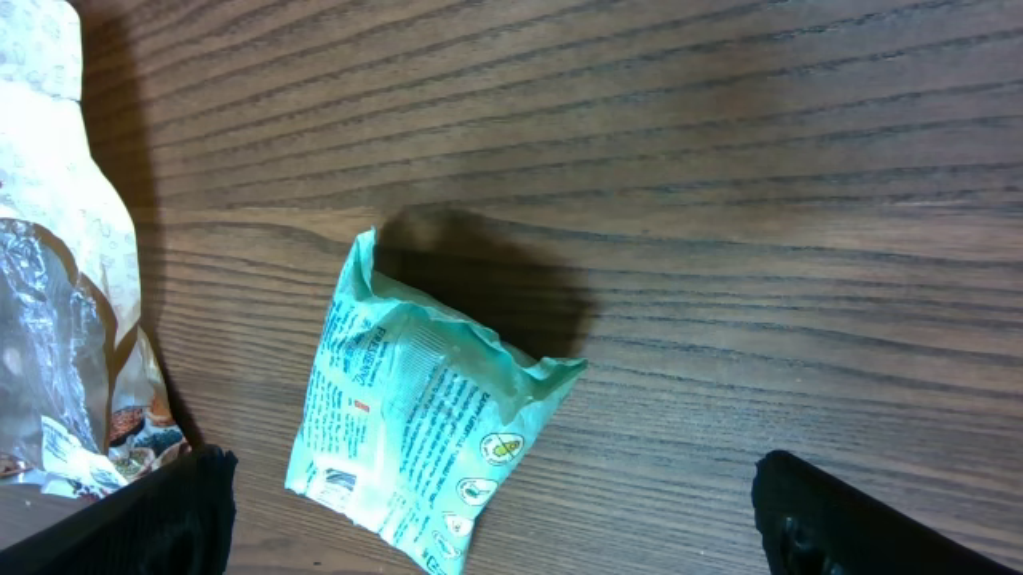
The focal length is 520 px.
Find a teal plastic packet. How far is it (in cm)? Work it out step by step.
Position in the image: (432, 401)
Endpoints: (319, 352), (512, 470)
Apparent size = √((512 − 319)² + (470 − 352)²) = 226 px
True size ≈ 6.7 cm
Distance = focal length × true size / apparent size = 520 × 6.7 / 226 = 15.4 cm
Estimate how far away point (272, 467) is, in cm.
23.1
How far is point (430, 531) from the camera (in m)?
0.177
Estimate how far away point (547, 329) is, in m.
0.157
